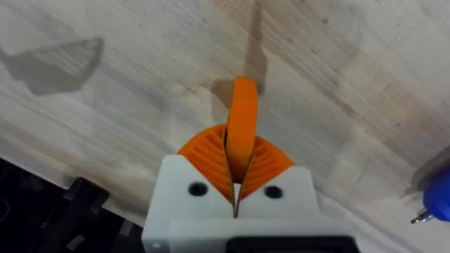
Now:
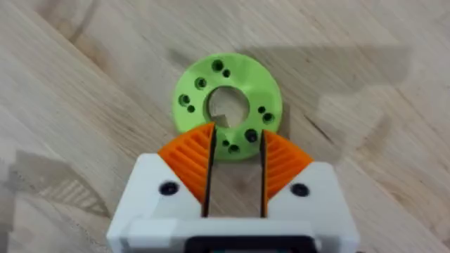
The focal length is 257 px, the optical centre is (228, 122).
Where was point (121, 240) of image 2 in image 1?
on the gripper
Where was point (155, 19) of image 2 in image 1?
out of view
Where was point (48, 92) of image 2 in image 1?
out of view
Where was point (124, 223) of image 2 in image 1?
on the gripper
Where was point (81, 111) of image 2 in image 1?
out of view
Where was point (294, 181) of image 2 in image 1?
on the gripper
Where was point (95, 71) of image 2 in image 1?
out of view
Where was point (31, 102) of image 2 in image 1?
out of view
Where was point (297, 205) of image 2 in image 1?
on the gripper
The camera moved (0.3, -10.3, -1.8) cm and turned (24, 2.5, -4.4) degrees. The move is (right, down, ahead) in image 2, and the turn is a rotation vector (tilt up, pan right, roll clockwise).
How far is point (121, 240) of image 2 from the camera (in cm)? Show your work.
In image 1: it moves with the camera, so can't triangulate
Estimated depth ≈ 10.4 cm
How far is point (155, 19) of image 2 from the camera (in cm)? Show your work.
In image 1: out of view, so can't triangulate
Estimated depth ≈ 22.4 cm
